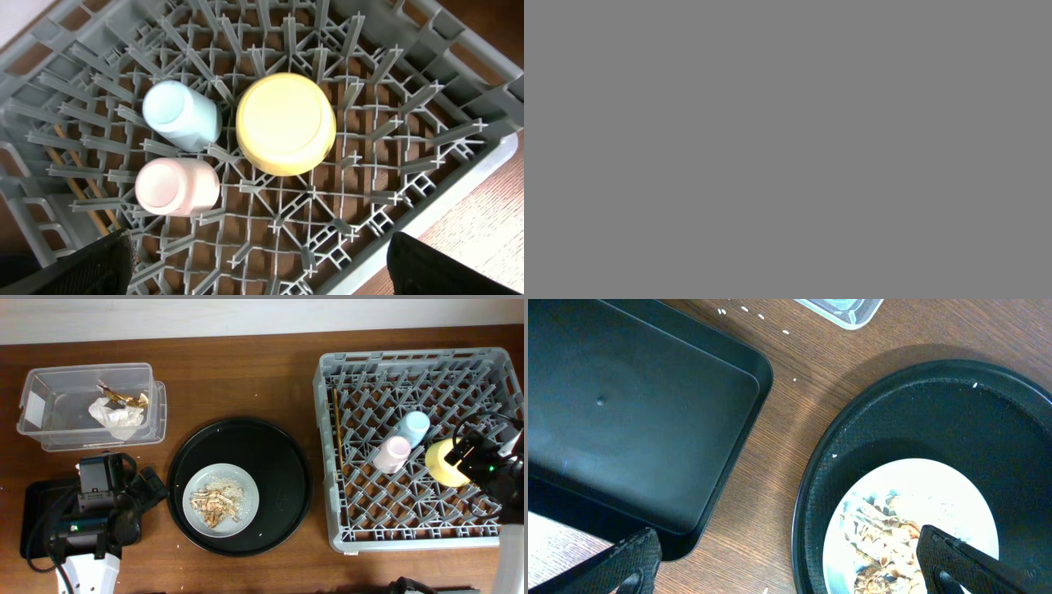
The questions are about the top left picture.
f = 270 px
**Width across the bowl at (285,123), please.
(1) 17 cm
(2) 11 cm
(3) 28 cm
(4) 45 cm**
2

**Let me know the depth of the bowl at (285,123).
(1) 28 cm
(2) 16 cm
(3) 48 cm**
1

